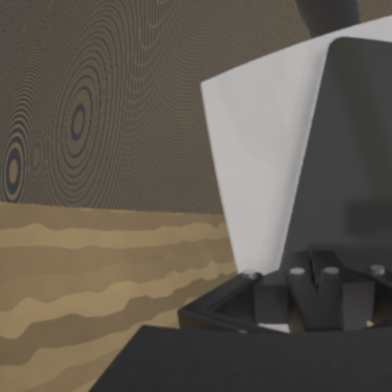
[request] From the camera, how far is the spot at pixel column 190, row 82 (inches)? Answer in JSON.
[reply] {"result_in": 52.6}
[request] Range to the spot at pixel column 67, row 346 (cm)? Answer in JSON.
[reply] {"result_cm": 39.3}
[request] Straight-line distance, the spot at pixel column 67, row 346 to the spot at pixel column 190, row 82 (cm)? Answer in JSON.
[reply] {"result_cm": 117.9}
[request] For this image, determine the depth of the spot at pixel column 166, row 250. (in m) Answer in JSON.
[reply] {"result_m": 0.652}
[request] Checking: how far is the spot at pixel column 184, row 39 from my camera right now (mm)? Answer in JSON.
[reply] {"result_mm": 1385}
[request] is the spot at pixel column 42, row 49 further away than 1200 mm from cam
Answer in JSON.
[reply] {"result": true}
